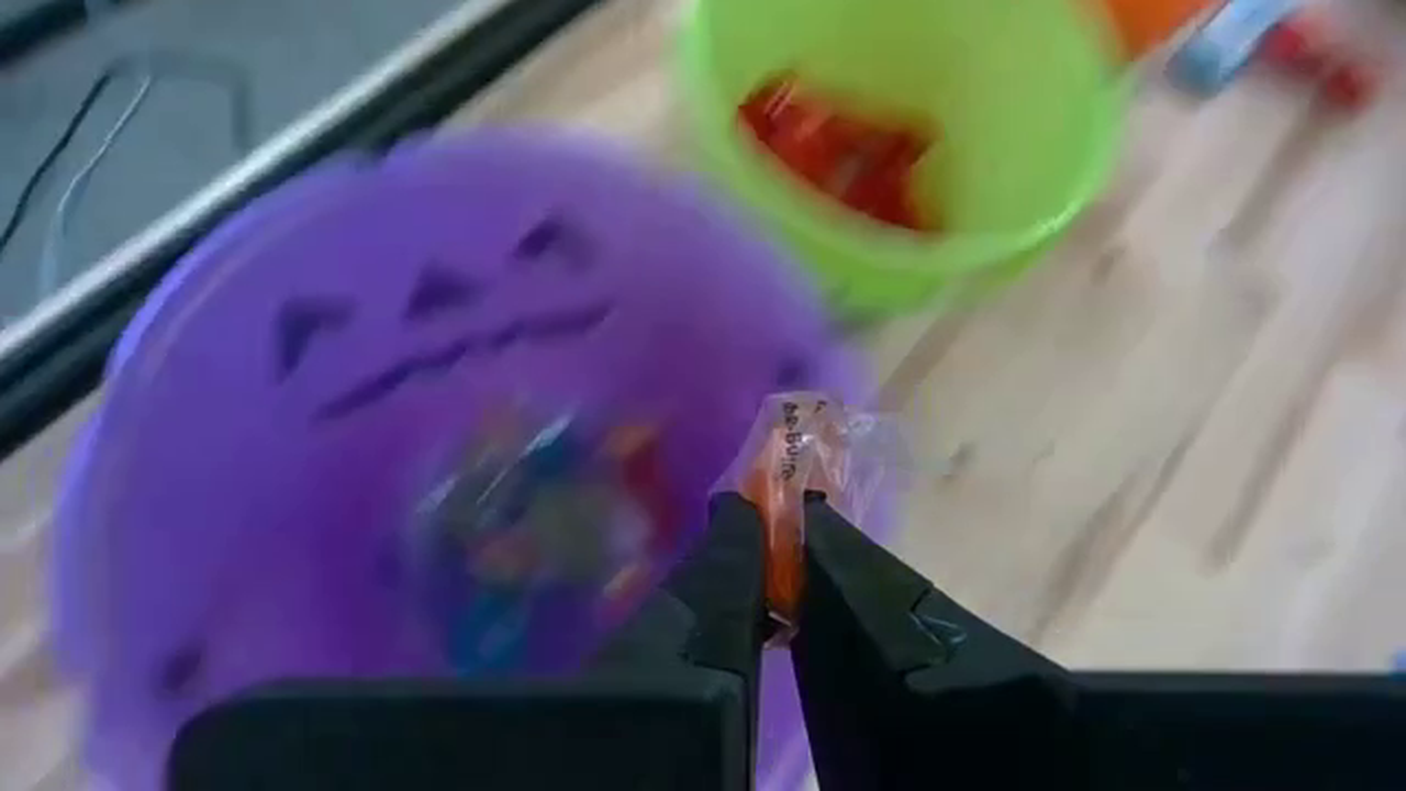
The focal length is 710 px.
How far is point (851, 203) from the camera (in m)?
0.306
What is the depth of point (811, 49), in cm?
30.1
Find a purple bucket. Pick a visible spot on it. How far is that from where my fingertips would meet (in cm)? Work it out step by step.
Where the fingertips would meet: pixel (775, 527), depth ≈ 11.0 cm
Purple bucket: pixel (332, 442), depth ≈ 23.1 cm
Forward = object depth − fingertip depth = 23.1 − 11.0 = 12.1 cm
Right of the fingertips ≈ -13.3 cm
Down from the fingertips ≈ -0.6 cm
Distance = √(forward² + right² + down²) = √(12.1² + (-13.3)² + (-0.6)²) = 18.0 cm
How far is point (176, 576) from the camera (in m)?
0.165
